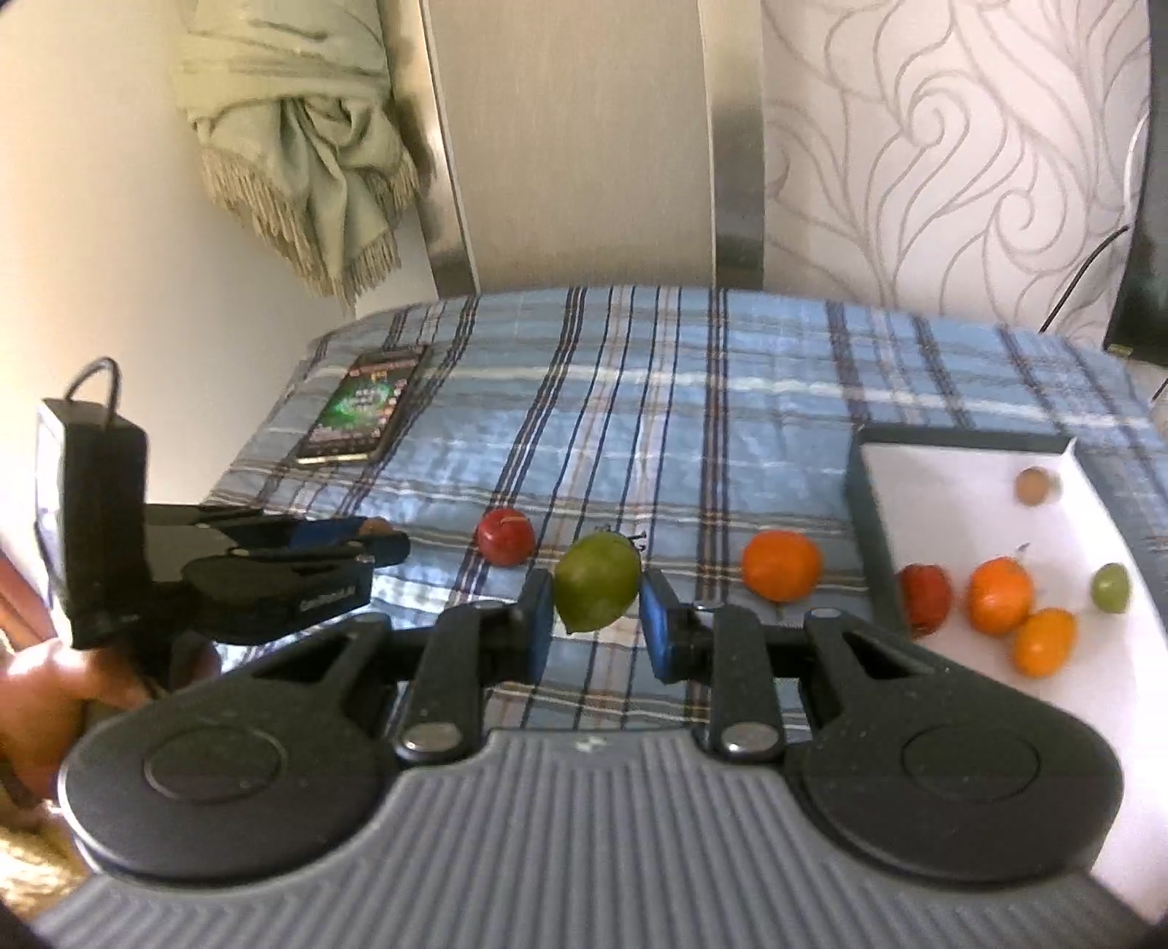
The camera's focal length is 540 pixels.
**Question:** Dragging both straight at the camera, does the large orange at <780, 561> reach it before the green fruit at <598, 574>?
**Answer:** no

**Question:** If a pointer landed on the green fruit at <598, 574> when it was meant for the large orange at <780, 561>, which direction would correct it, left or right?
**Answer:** right

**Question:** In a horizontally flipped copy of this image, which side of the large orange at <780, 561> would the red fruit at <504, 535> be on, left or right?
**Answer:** right

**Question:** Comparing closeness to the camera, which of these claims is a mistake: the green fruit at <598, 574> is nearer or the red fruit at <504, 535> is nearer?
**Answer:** the red fruit is nearer

